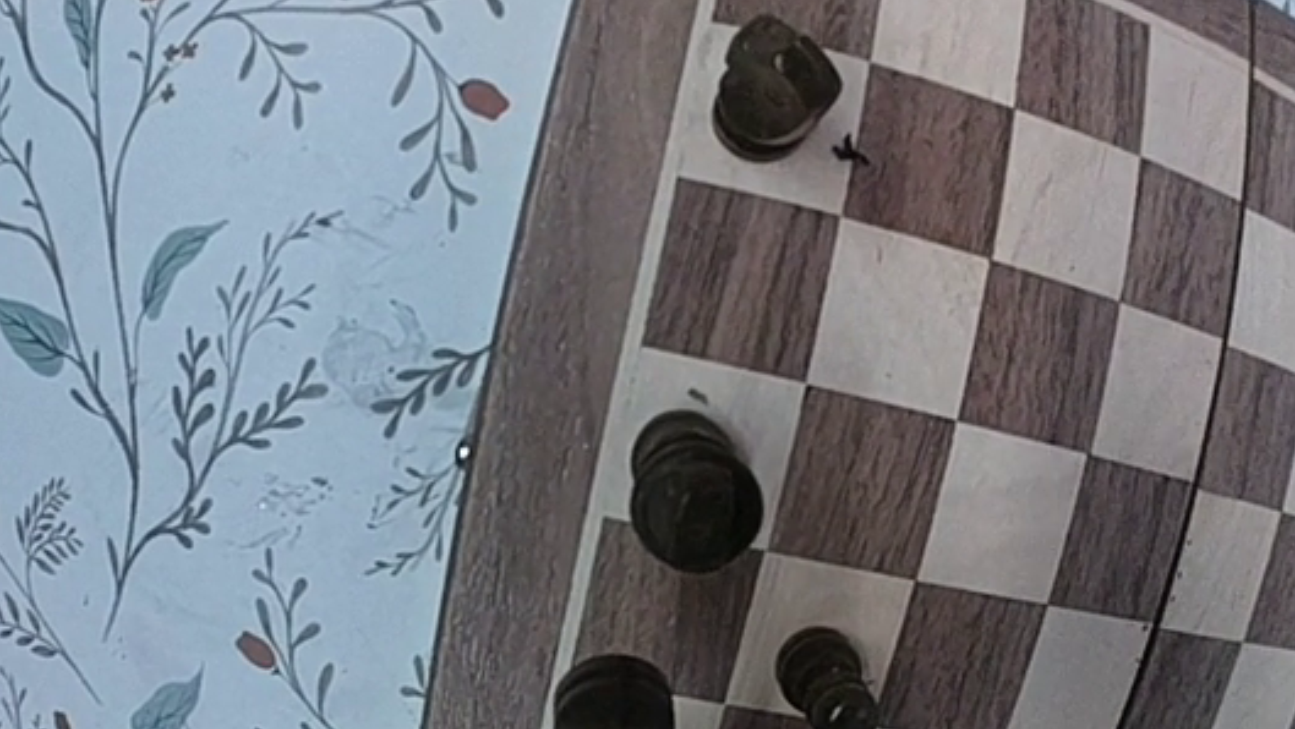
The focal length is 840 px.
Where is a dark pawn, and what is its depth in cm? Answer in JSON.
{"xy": [823, 686], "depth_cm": 12.9}
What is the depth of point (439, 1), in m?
0.16
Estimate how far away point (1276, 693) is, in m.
0.15
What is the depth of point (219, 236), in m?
0.17
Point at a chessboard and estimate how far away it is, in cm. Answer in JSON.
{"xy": [1046, 368], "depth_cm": 14.2}
